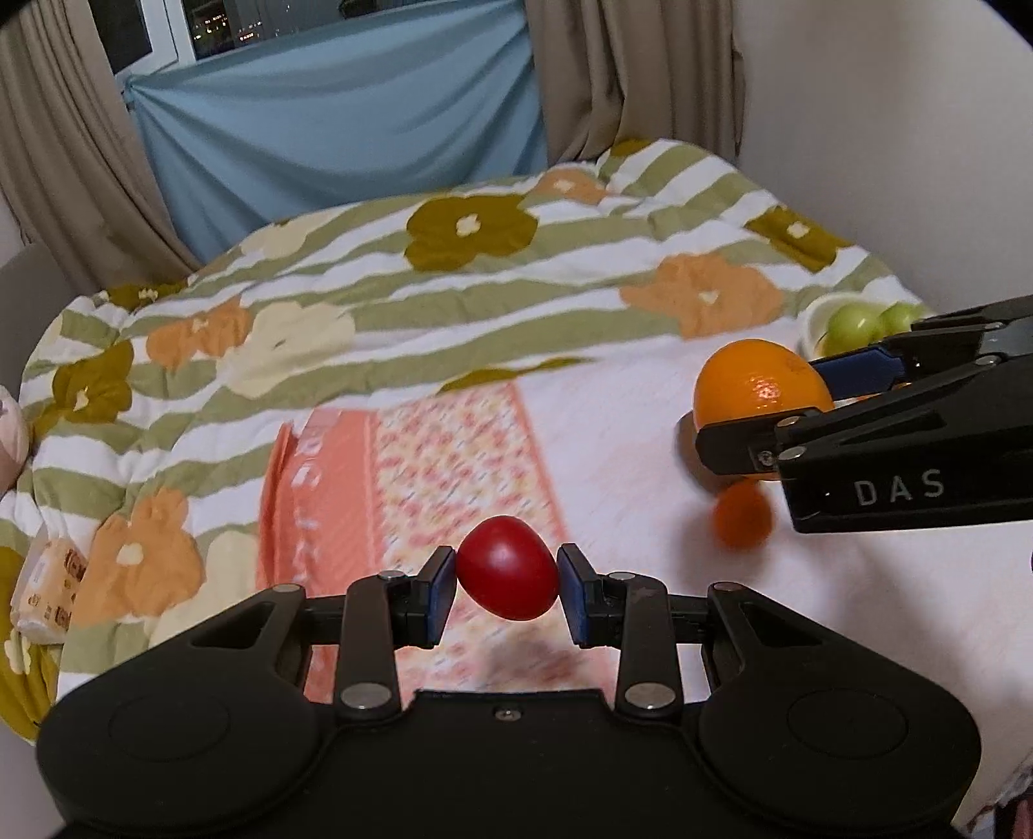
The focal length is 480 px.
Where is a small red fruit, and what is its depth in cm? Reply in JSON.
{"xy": [507, 575], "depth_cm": 13.9}
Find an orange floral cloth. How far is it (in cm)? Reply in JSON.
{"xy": [420, 465], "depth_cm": 31.9}
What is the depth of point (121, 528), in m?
0.54
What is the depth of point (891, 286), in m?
0.62
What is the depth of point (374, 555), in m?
0.28
